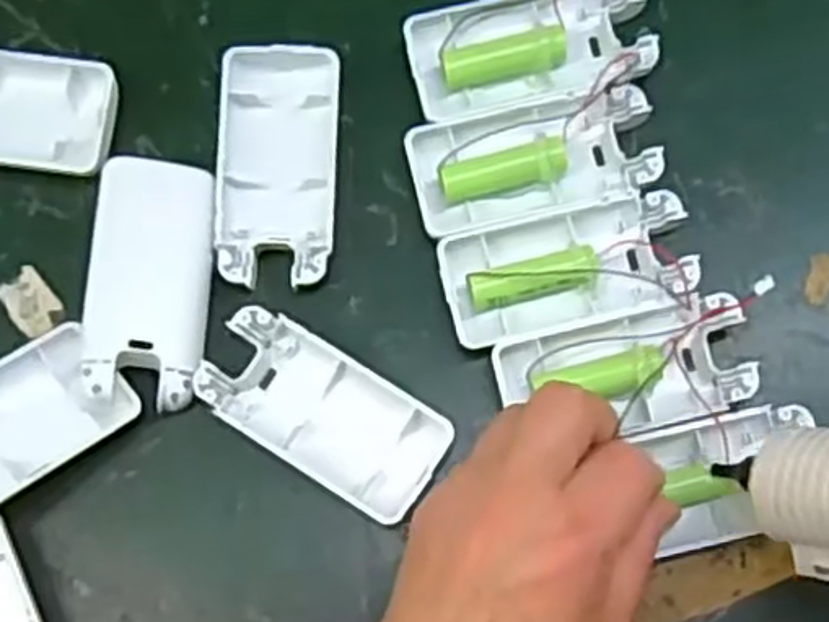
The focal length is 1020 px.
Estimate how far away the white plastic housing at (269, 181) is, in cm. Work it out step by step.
Edge pixels: (262, 45), (251, 289)
Actual size: about 9.6 cm
Size in pixels = sqrt((262 - 251)^2 + (289 - 45)^2) = 244 px
Distance = focal length * actual size / size in pixels = 1020 * 9.6 / 244 = 40.1 cm
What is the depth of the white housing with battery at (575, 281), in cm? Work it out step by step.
Edge pixels: (439, 278), (683, 220)
Actual size: about 9.6 cm
Size in pixels = sqrt((683 - 439)^2 + (278 - 220)^2) = 251 px
Distance = focal length * actual size / size in pixels = 1020 * 9.6 / 251 = 39.0 cm
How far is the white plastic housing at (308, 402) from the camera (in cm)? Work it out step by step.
Edge pixels: (228, 321), (442, 462)
Actual size: about 9.7 cm
Size in pixels = sqrt((442 - 228)^2 + (462 - 321)^2) = 256 px
Distance = focal length * actual size / size in pixels = 1020 * 9.7 / 256 = 38.6 cm
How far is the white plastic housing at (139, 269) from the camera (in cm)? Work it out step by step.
Edge pixels: (193, 167), (162, 412)
Actual size: about 9.4 cm
Size in pixels = sqrt((193 - 162)^2 + (412 - 167)^2) = 247 px
Distance = focal length * actual size / size in pixels = 1020 * 9.4 / 247 = 38.8 cm
